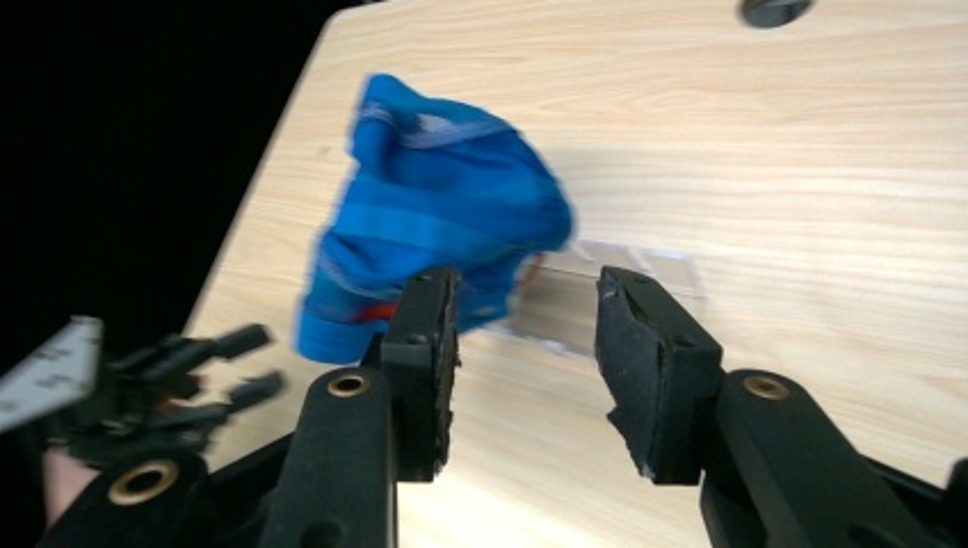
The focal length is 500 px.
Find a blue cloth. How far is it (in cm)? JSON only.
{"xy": [441, 236], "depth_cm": 20.8}
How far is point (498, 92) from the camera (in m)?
0.468
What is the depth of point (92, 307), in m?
1.017
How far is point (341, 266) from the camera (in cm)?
21.0
